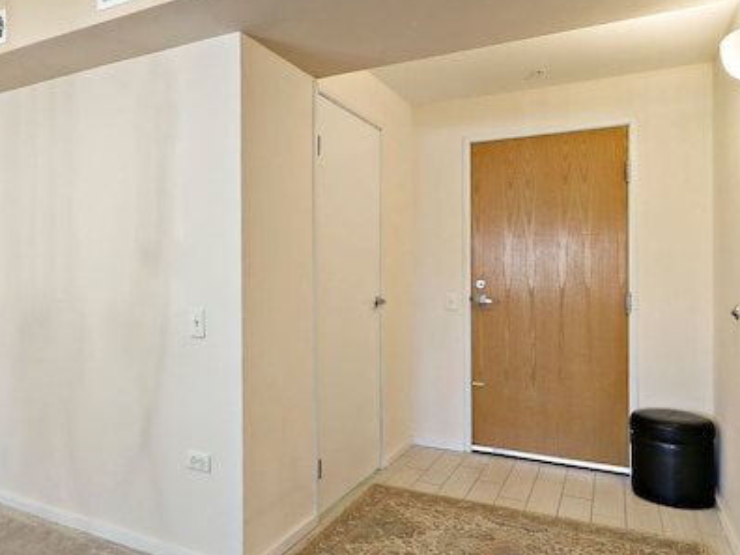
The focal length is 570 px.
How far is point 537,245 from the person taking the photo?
4095 millimetres

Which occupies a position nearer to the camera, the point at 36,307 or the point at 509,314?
the point at 36,307

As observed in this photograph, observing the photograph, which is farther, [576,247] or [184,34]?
[576,247]

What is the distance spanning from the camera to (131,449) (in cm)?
256

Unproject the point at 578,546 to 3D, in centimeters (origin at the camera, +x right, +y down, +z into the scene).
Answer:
(94, 124, 284)

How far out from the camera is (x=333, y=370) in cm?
316

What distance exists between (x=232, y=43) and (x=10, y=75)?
132 centimetres

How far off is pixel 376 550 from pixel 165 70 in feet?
7.93

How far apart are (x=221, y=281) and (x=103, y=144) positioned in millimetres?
983

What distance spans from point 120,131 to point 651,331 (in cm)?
334

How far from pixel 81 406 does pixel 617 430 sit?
3.27 m

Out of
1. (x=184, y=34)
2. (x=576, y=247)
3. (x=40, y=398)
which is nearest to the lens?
(x=184, y=34)

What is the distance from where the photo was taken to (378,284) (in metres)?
3.76

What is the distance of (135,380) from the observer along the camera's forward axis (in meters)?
2.55

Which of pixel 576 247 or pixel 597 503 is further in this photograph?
pixel 576 247

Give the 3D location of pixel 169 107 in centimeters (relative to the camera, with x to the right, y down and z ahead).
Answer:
(-92, -78, 247)

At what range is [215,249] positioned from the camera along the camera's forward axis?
237cm

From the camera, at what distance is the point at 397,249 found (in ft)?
13.5

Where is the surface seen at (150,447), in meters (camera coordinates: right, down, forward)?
(-1.03, 0.79, 2.52)

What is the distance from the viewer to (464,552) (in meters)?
2.71

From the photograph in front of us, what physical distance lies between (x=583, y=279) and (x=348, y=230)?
167cm

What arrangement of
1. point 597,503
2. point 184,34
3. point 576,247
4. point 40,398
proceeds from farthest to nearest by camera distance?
1. point 576,247
2. point 597,503
3. point 40,398
4. point 184,34

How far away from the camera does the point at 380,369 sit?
378 centimetres
